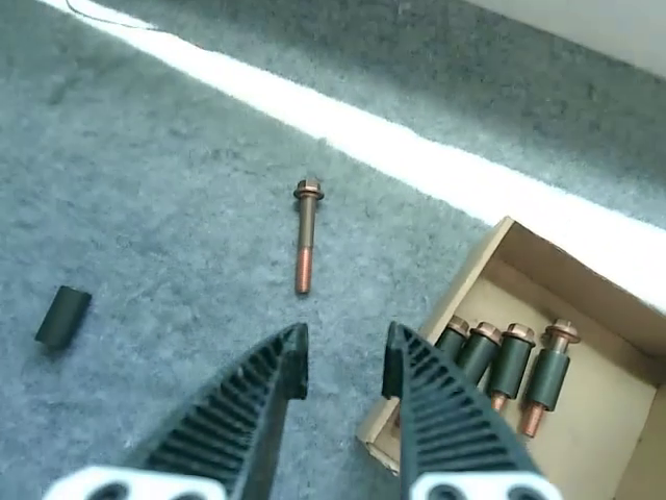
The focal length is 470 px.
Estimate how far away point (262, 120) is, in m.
0.336
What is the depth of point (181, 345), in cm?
28.1
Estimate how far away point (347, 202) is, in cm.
32.2
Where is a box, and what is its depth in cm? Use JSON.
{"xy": [583, 286], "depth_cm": 28.7}
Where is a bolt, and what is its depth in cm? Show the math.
Pixel: (306, 234)
Edges: (308, 179), (308, 293)
Span in the image = 293 - 179 = 114 px
Actual span ≈ 7.4 cm
Depth = focal length * actual span / span in the image = 470 * 7.4 / 114 = 30.5 cm
